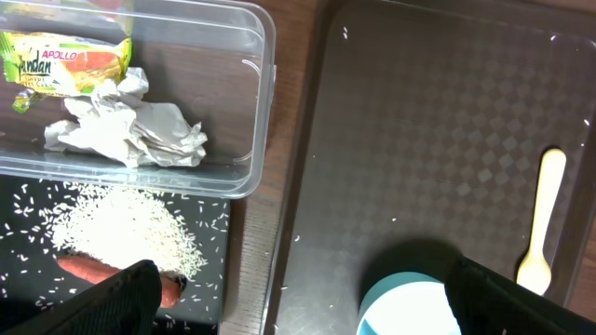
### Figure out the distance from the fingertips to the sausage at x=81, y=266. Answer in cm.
~31.9 centimetres

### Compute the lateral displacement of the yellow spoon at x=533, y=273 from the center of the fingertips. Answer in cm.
23.9 centimetres right

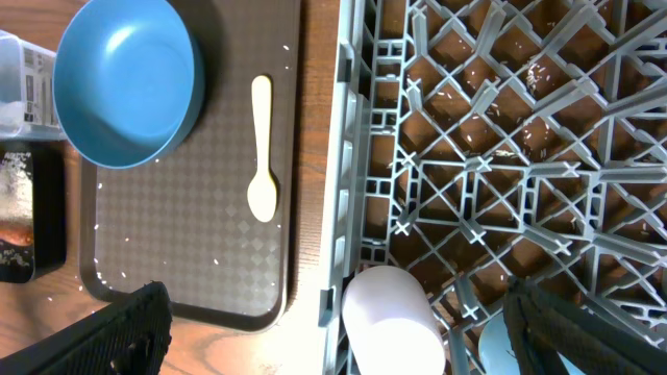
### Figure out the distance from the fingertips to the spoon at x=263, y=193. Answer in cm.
~29.0 centimetres

